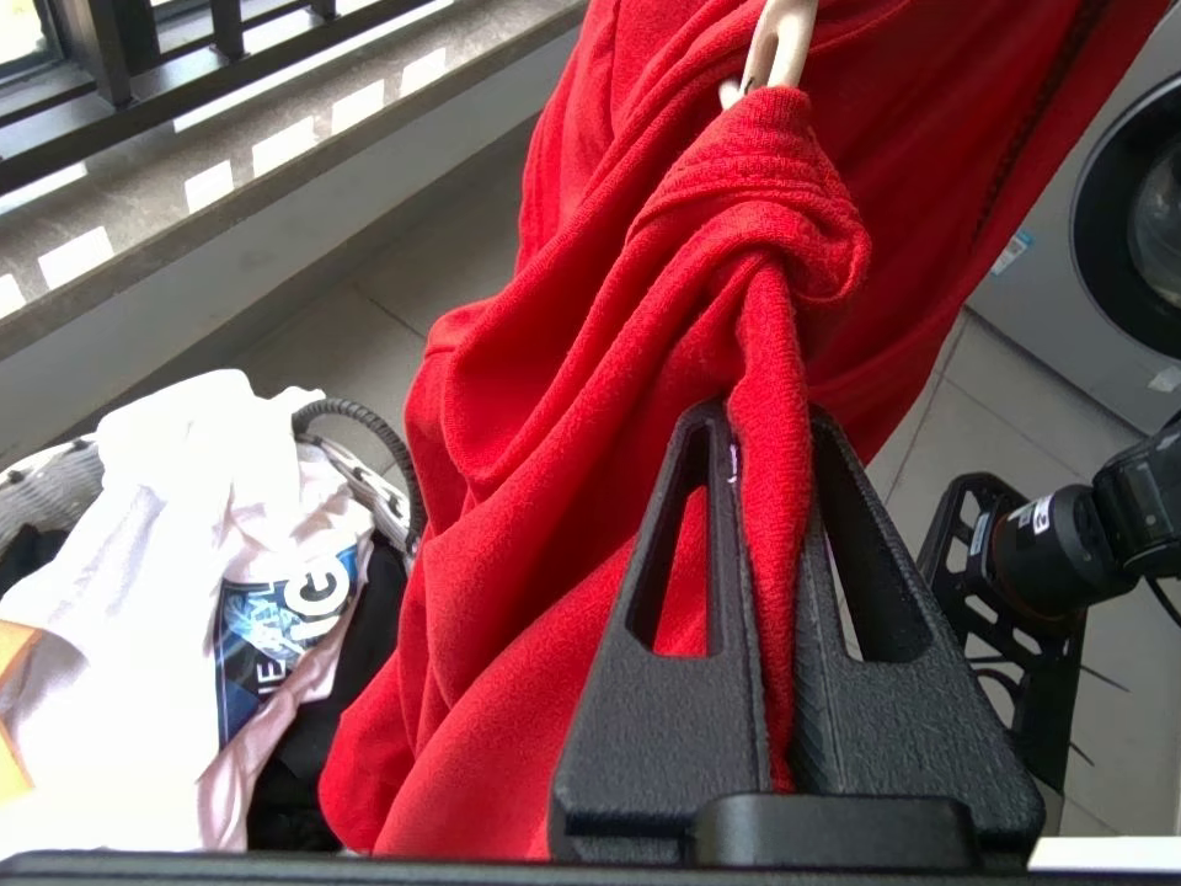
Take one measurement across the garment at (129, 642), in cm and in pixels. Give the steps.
Real span ≈ 19.3 cm
Edge pixels: (5, 595), (297, 707)
Apparent span = √((297 - 5)² + (707 - 595)²) = 313 px
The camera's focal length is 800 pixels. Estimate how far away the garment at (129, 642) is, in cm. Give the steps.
Depth = focal length × real span / apparent span = 800 × 19.3 / 313 = 49.3 cm
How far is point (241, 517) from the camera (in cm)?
58.3
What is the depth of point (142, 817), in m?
0.479
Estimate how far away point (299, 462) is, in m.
0.597
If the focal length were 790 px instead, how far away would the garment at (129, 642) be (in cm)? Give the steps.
Depth = focal length × real span / apparent span = 790 × 19.3 / 313 = 48.7 cm
